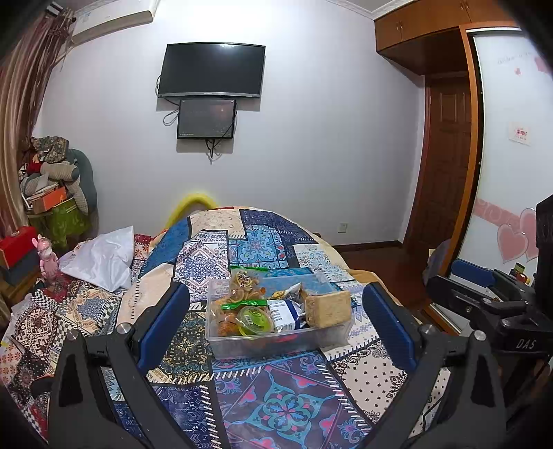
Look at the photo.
**From the camera's point of view, is the tan square cake block more than 50cm away? Format: JSON**
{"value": false}

**What's the distance between the spot at (x=258, y=245) and the spot at (x=164, y=189)? (Unit: centimeters) Format: JSON**
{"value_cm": 108.0}

**Do you have the blue-white packet in sight? Format: JSON**
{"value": true}

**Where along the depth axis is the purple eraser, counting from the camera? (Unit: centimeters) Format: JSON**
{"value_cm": null}

